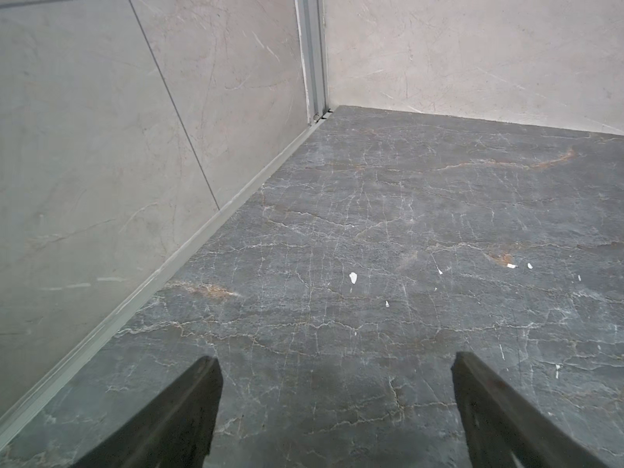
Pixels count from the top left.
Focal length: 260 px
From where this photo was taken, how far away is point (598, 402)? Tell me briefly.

Depth: 13.6 cm.

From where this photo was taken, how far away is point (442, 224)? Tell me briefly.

Depth: 24.3 cm.

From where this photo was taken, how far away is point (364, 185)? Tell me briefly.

Depth: 30.0 cm.

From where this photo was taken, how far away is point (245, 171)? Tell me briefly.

Depth: 40.7 cm.

